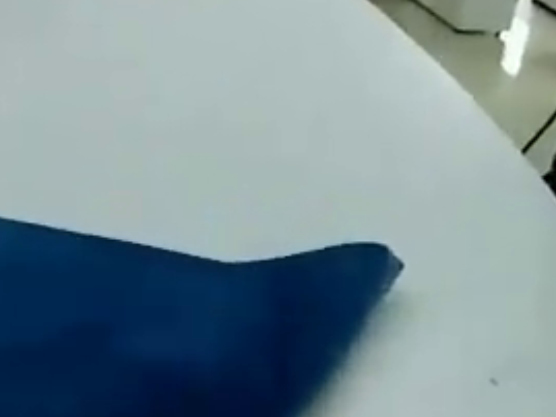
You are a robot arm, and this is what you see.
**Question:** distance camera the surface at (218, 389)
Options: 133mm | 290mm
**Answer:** 133mm

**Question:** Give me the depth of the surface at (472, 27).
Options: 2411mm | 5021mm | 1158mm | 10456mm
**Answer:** 2411mm

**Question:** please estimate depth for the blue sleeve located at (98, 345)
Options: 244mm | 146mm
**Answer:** 146mm

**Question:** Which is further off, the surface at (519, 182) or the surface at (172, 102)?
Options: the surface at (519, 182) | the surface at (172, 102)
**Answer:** the surface at (172, 102)

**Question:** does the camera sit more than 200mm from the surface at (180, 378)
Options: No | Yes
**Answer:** No

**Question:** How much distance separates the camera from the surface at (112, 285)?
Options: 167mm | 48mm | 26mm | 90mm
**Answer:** 167mm

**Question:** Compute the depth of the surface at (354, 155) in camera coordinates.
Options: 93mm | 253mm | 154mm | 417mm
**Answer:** 253mm

